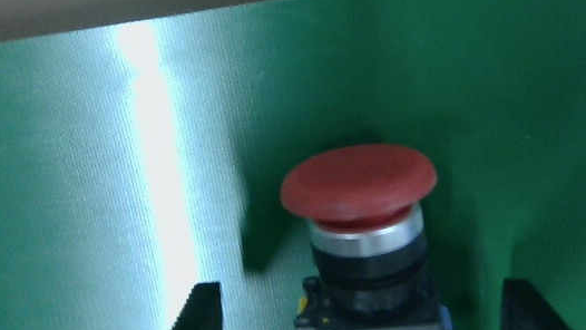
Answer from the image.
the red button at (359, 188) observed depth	12.5 centimeters
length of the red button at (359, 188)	4.0 centimeters
